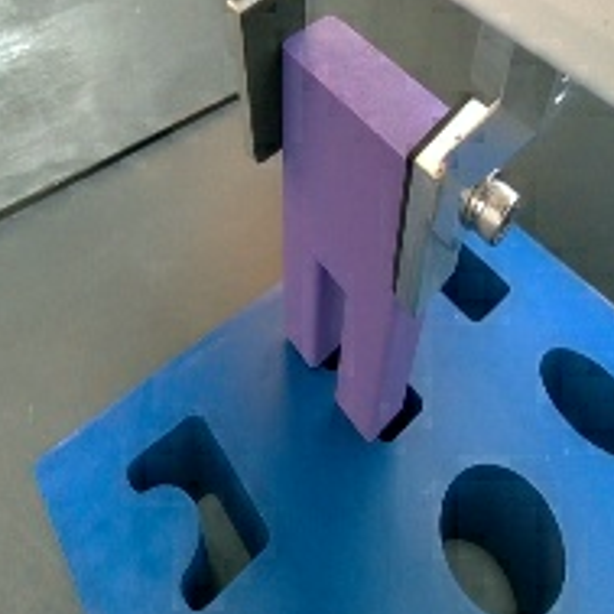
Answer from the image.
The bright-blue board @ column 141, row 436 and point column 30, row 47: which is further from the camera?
Point column 30, row 47.
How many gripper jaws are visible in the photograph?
Two gripper jaws are visible.
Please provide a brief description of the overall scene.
A gripper with metal jaws holds an upright purple block with a slot cut into its lower end. Beneath it is a blue board with several differently shaped openings, resting over a grey surface.
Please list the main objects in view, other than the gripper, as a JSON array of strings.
["purple slotted block", "blue board with shaped openings", "grey surface"]
